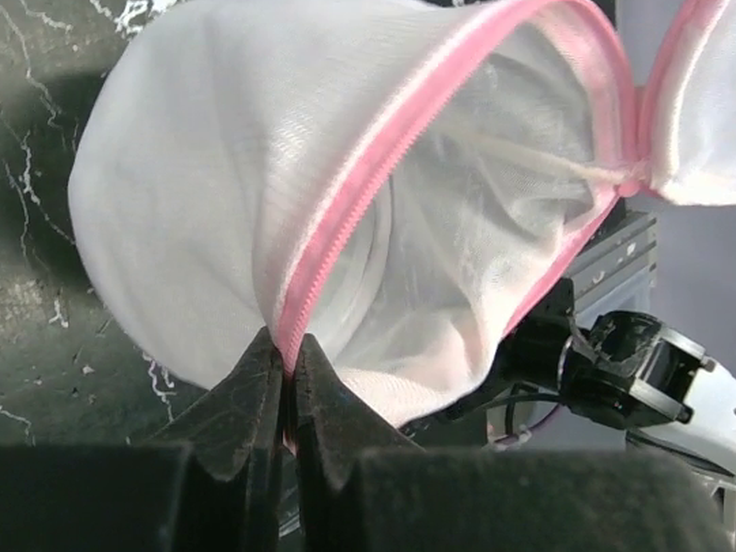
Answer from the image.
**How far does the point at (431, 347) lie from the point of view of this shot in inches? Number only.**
7

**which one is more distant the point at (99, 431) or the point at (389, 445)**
point at (99, 431)

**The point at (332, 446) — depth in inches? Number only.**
3

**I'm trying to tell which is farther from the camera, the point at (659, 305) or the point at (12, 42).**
point at (659, 305)

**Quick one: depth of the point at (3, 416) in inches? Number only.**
11

